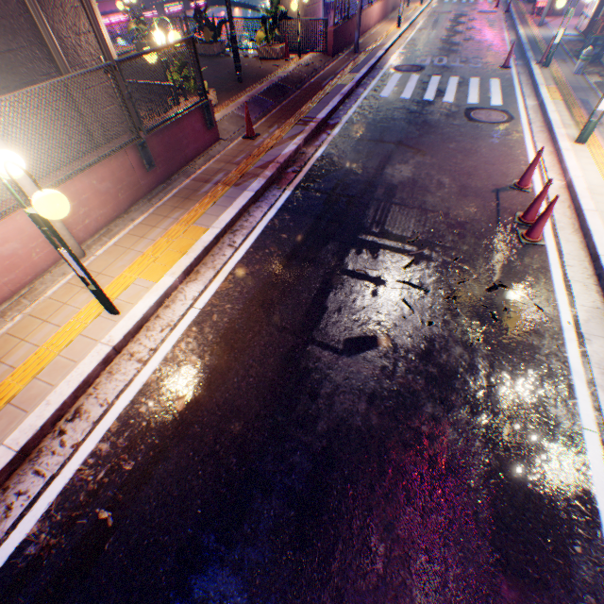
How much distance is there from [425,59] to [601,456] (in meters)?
17.4

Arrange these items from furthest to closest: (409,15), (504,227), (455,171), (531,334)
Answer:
(409,15), (455,171), (504,227), (531,334)

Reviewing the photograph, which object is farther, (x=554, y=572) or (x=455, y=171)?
(x=455, y=171)

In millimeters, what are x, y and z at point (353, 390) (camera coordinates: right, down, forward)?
(636, 1091, 3732)

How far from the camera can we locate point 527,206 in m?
6.18

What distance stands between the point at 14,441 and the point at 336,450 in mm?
3479

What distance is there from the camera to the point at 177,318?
14.9ft

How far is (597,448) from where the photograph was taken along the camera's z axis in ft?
10.6

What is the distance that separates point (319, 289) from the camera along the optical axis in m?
4.86

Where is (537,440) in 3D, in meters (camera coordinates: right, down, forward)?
(2.57, 1.51, 3.29)

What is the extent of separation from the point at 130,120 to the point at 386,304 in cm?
558

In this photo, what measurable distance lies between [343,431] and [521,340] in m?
2.79

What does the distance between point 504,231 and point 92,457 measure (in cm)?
721

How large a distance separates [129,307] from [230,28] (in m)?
10.8

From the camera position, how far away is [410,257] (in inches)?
208

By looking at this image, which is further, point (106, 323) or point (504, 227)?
point (504, 227)

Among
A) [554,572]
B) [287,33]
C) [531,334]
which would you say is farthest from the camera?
[287,33]

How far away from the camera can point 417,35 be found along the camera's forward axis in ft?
59.9

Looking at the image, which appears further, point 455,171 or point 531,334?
point 455,171

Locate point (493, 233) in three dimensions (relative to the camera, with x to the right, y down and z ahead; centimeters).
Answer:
(357, -128, 564)

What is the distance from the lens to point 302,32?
13445 mm

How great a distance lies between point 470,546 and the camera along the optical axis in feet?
8.95

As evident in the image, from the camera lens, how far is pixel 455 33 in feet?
59.9
